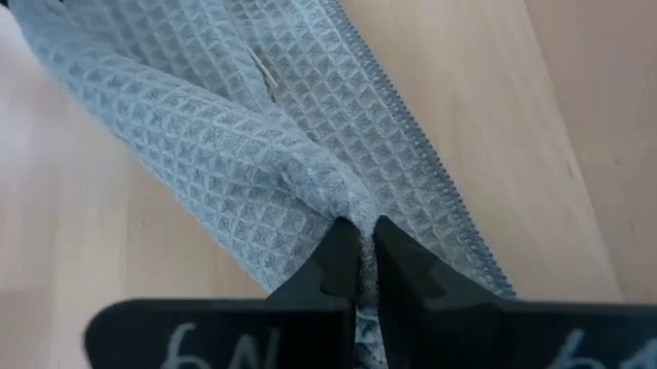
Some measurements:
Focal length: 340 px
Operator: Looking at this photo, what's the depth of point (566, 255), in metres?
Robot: 0.106 metres
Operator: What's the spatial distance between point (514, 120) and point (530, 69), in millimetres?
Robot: 19 millimetres
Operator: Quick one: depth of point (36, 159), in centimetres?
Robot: 17.2 centimetres
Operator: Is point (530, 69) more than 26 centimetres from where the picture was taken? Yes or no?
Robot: no
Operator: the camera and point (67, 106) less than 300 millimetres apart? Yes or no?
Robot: yes
